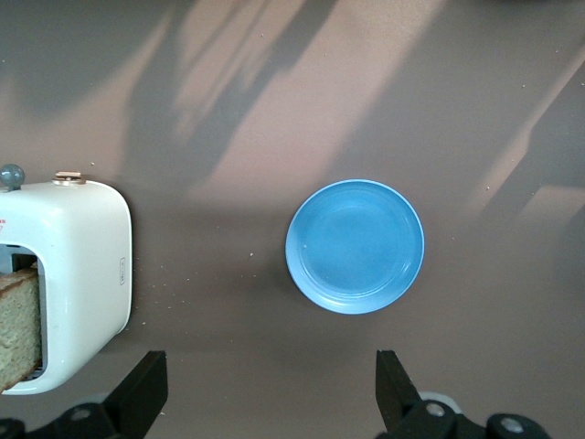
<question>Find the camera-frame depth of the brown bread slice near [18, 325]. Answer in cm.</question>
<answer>Maybe 35.2 cm.</answer>
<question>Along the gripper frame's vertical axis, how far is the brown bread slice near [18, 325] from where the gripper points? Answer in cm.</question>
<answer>Go 5.6 cm down.</answer>
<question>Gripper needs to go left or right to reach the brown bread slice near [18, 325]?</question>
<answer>I'm going with left.</answer>
